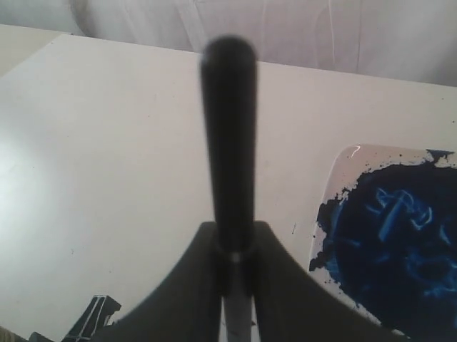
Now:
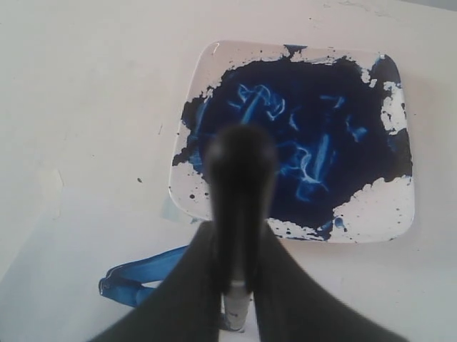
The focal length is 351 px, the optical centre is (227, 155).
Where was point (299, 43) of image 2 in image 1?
[445, 149]
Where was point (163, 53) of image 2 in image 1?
[297, 154]
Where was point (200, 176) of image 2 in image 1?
[337, 285]
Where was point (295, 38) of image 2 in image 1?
[440, 144]
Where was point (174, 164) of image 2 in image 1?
[311, 269]
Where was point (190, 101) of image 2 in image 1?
[325, 203]
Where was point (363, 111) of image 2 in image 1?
out of view
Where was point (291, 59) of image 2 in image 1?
[436, 164]
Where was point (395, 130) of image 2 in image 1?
out of view
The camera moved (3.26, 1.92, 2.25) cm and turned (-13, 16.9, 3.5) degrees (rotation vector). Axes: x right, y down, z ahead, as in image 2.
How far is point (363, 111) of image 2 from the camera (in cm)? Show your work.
In image 1: out of view, so can't triangulate
Estimated depth ≈ 40.2 cm
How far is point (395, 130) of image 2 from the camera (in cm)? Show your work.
In image 1: out of view, so can't triangulate
Estimated depth ≈ 38.3 cm
